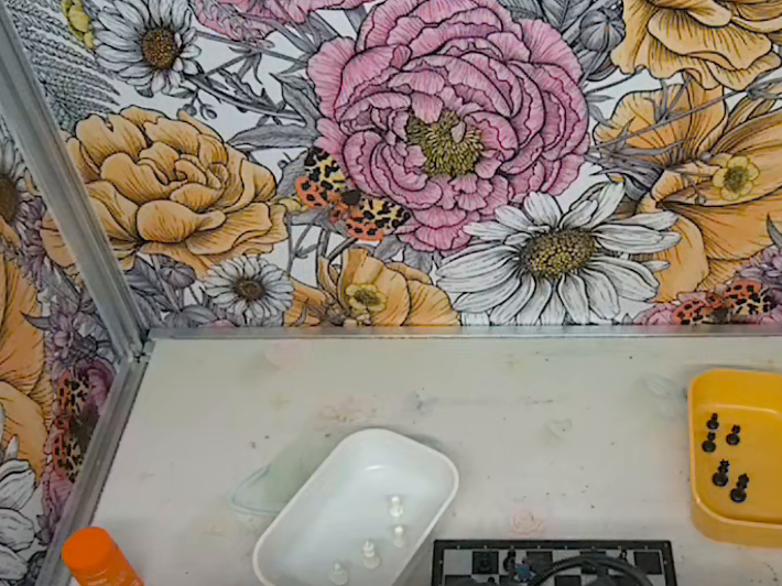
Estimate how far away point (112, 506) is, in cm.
106.0
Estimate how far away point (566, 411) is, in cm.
115.7
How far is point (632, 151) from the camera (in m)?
1.065
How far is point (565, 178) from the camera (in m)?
1.095
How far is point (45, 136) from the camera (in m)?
1.010
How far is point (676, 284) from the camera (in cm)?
123.4
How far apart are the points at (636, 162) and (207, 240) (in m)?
0.597
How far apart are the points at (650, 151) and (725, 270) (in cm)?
23.7
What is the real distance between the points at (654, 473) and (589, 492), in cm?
9.8
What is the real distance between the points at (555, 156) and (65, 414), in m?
0.729
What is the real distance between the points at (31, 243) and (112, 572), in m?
0.430
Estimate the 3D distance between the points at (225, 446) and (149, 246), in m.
0.312
